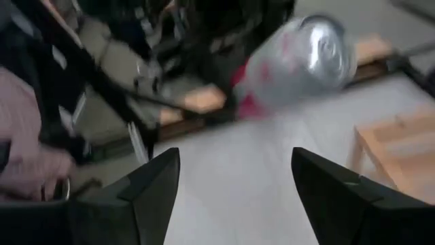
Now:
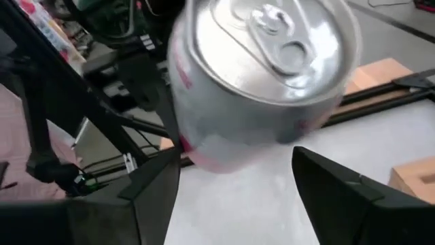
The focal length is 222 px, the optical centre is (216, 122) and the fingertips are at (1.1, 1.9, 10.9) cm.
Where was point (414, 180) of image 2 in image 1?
[369, 135]
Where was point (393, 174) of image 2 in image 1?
[355, 131]
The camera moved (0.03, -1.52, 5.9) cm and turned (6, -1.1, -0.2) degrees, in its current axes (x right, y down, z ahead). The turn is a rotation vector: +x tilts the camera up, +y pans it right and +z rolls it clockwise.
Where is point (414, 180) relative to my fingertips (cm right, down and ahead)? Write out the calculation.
Match in image 1: (369, 135)
Lens distortion: small
With the camera's turn undone = (369, 135) rotated by (-6, 1.1, 0.2) degrees = (377, 159)
Shift in x = 377 - 414 = -37 px
Pixels from centre = 377 - 216 = 161 px
Depth = (focal length * move right - pixels from centre * move ahead) / shift = (222 * 0.03 - 161 * 5.9) / (-37) = (6.66 - 949.9) / (-37) = -943.24 / (-37) = 25.5 cm
Right of the camera ~ 23.0 cm
Down from the camera ~ 6.7 cm
From the fingertips = (right, down, depth) - fingertips = (23.0, 6.7, 25.5) - (1.1, 1.9, 10.9) = (21.9, 4.8, 14.6) cm
Is that point where the fingertips would close? no
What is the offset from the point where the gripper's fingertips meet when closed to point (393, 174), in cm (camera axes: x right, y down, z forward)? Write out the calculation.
Match in image 1: (355, 131)
Lens distortion: small
With the camera's turn undone = (355, 131) rotated by (-6, 1.1, 0.2) degrees = (362, 155)
Shift in x = 362 - 393 = -31 px
Pixels from centre = 362 - 216 = 146 px
Depth = (focal length * move right - pixels from centre * move ahead) / shift = (222 * 0.03 - 146 * 5.9) / (-31) = (6.66 - 861.4) / (-31) = -854.74 / (-31) = 27.6 cm
Right of the camera ~ 22.3 cm
Down from the camera ~ 6.5 cm
From the fingertips = (right, down, depth) - fingertips = (22.3, 6.5, 27.6) - (1.1, 1.9, 10.9) = (21.2, 4.6, 16.7) cm
Is that point where the fingertips would close? no
